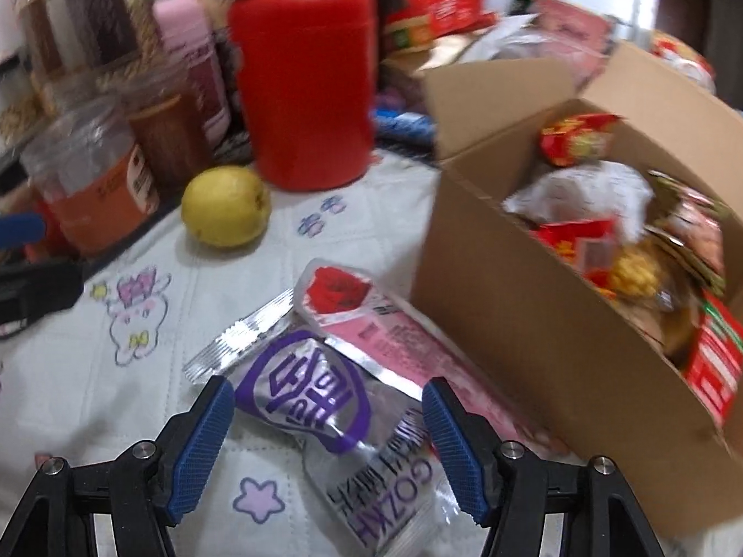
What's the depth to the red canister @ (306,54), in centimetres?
16.7 centimetres
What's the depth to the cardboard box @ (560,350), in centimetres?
10.4 centimetres
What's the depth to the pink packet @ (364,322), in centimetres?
15.3 centimetres
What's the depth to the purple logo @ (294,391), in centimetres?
11.9 centimetres
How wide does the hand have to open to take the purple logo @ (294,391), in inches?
1.4 inches
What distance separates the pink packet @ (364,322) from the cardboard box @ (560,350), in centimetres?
8.6 centimetres
